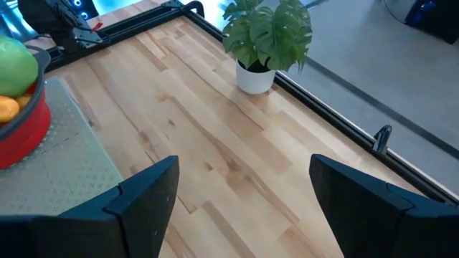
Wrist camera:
Q1. With y measured upward from the image's bottom edge, which of the fruit seen at (10, 108) or the green ball seen at (18, 61) comes first when sorting by y descending?
A1. the green ball

Q2. To push the green ball seen at (18, 61) off the farther of the photo's left and right edges, which side of it do I poke, right or left?
A2. left

Q3. Reading the photo row by row from the top, which of the green ball seen at (18, 61) or the fruit seen at (10, 108) would you reach first?
A3. the green ball

